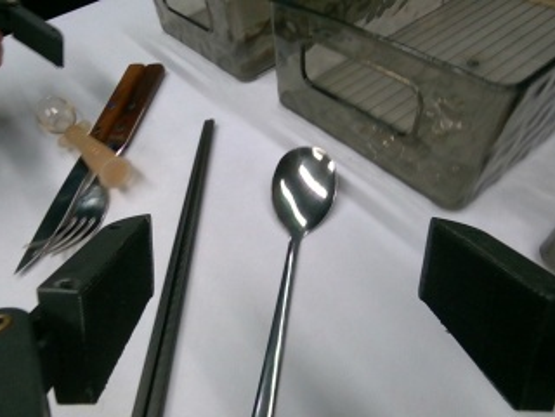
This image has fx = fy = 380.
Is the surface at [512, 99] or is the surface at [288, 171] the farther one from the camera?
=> The surface at [288, 171] is the farther one.
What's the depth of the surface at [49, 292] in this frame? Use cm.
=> 6.1 cm, roughly.
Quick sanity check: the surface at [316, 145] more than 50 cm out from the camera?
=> no
